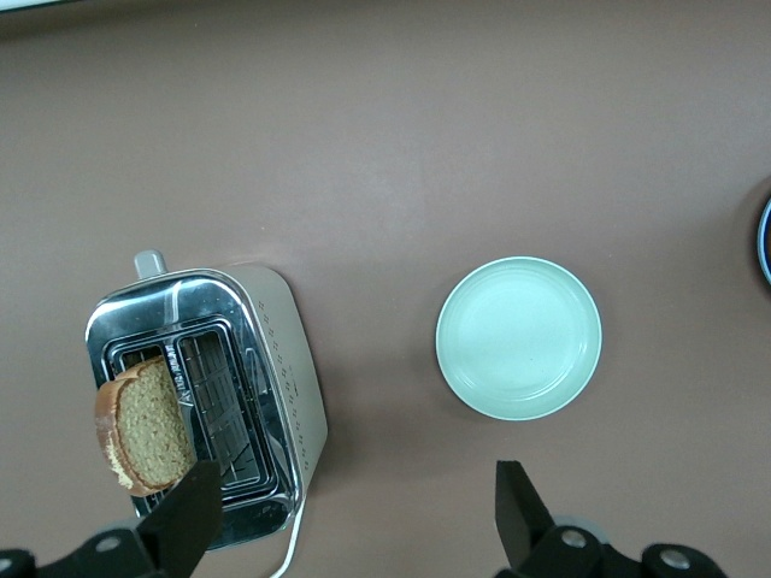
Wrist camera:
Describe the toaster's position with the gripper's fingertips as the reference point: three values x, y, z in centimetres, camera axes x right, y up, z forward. [-13.1, 3.5, 23.2]
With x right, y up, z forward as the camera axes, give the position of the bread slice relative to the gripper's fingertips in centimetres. [-19.2, -4.6, 21.3]
